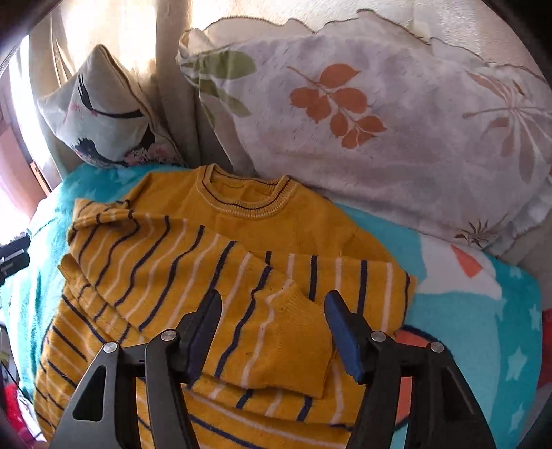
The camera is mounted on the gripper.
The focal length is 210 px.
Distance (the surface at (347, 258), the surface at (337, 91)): 5.5 in
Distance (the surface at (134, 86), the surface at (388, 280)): 15.1 in
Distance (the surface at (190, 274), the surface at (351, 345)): 6.1 in
